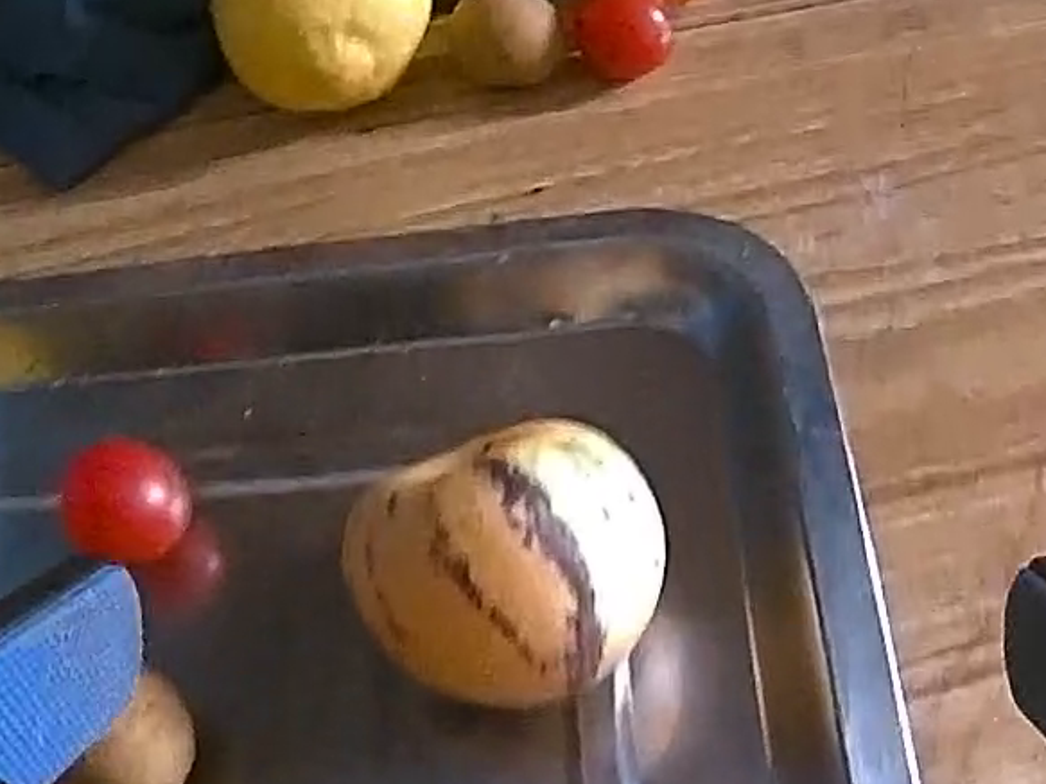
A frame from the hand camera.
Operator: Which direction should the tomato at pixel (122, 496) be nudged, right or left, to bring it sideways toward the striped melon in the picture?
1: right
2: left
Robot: 1
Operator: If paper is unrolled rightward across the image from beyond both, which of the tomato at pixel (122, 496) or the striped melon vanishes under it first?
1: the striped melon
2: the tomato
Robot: 2
